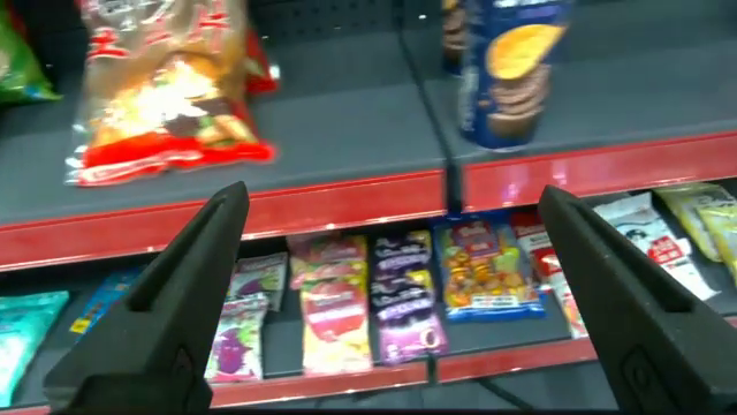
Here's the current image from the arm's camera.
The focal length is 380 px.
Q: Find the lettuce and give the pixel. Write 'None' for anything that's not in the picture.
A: None
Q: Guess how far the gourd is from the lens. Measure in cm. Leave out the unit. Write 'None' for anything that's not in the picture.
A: None
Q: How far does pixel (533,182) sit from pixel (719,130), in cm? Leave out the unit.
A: 15.3
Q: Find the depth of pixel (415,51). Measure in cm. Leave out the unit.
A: 45.5
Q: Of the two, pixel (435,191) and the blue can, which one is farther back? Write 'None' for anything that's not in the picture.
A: pixel (435,191)
